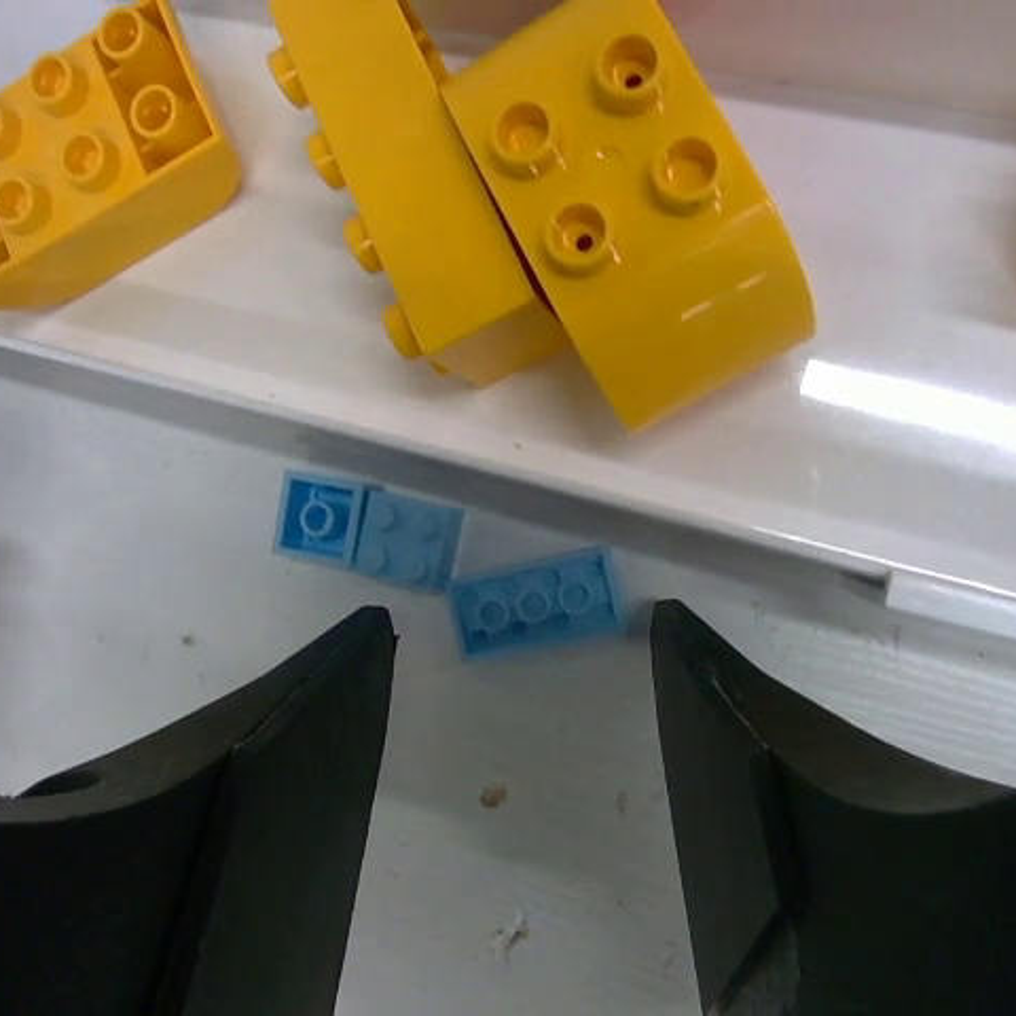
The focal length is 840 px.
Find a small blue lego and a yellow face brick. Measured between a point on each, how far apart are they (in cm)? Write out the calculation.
Small blue lego: pixel (322, 506), depth ≈ 15.6 cm
Yellow face brick: pixel (638, 210), depth ≈ 11.0 cm
Difference in the image plane ≈ 6.6 cm
Depth difference = 15.6 - 11.0 = 4.6 cm
Total distance = √(difference in the image plane² + depth difference²) = √(6.6² + 4.6²) = 8.0 cm
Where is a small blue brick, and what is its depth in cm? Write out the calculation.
Pixel: (557, 602)
Opposite edges: (453, 620), (619, 588)
Apparent span = √((619 - 453)² + (620 - 588)²) = 169 px
True span ≈ 3.2 cm
Distance from the camera = focal length · true span / apparent span = 840 · 3.2 / 169 = 15.9 cm
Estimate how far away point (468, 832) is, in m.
0.159
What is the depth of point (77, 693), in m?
0.175
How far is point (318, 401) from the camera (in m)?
0.161
